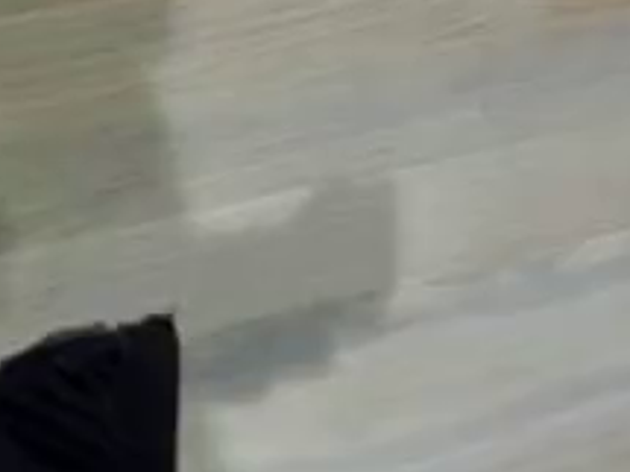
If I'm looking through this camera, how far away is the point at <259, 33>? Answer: 15.8 inches
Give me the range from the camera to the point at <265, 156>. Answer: 16.1 inches
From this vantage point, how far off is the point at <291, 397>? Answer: 16.8 inches
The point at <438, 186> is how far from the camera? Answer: 17.2 inches
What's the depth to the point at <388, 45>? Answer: 16.5 inches
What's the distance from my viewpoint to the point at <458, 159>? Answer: 17.2 inches
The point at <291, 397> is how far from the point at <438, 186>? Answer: 4.0 inches
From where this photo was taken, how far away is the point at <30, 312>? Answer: 15.2 inches
